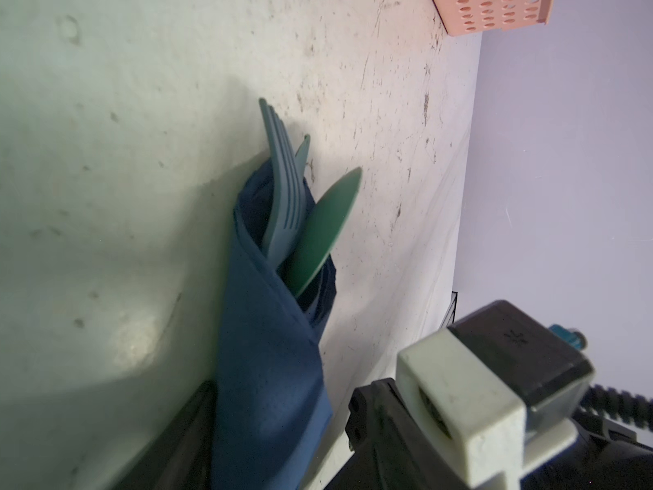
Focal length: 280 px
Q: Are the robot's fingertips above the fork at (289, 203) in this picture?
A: No.
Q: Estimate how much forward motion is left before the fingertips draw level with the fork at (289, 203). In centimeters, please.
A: Something like 2.5 cm.
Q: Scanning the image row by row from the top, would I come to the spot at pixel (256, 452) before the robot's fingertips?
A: No.
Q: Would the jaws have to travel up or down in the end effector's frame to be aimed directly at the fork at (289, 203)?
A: Move the gripper up.
